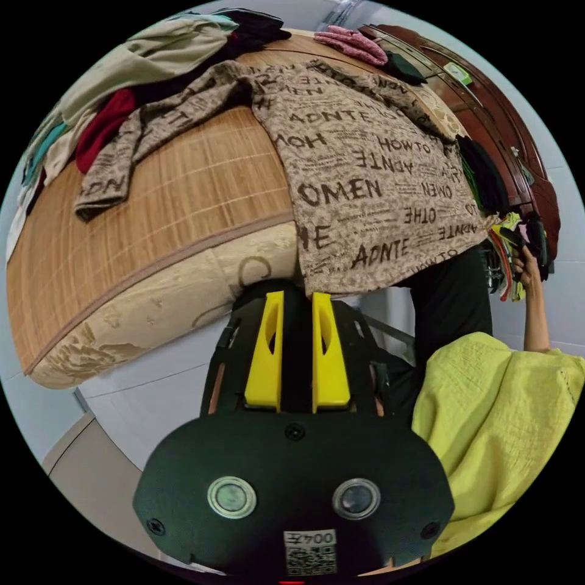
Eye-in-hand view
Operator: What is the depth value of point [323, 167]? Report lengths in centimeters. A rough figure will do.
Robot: approx. 26 centimeters
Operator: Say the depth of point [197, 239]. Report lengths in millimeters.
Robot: approx. 221 millimeters
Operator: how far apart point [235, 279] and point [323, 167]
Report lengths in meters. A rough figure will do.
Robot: approx. 0.26 meters
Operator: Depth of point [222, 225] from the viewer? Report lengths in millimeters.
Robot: approx. 229 millimeters
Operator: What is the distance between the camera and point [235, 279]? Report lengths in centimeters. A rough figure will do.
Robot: approx. 25 centimeters
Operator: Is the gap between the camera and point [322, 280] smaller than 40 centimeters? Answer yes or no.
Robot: yes
